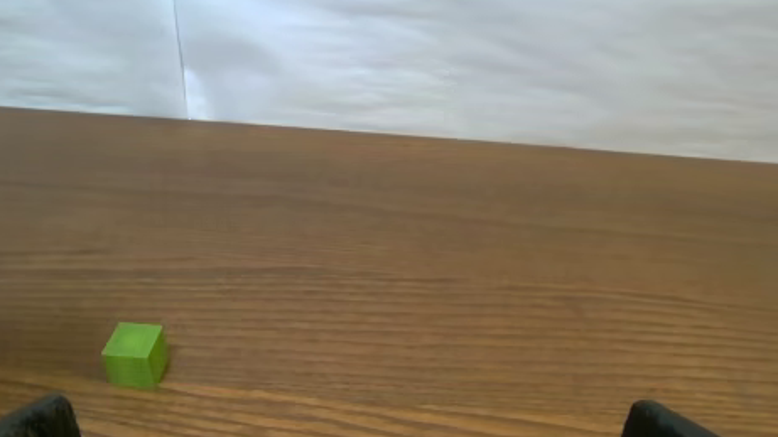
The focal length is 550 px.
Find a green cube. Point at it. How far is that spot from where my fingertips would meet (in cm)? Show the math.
Where the fingertips would meet: at (348, 430), depth ~ 9.9 cm
Green cube: at (134, 356), depth ~ 31.0 cm
Ahead = object depth - fingertip depth = 31.0 - 9.9 = 21.1 cm
Right of the fingertips ~ -12.0 cm
Down from the fingertips ~ 2.4 cm
Straight-line distance = sqrt(ahead**2 + right**2 + down**2) = sqrt(21.1**2 + (-12.0)**2 + 2.4**2) = 24.4 cm
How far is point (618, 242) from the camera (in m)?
0.478
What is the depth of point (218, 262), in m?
0.427
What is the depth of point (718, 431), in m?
0.315
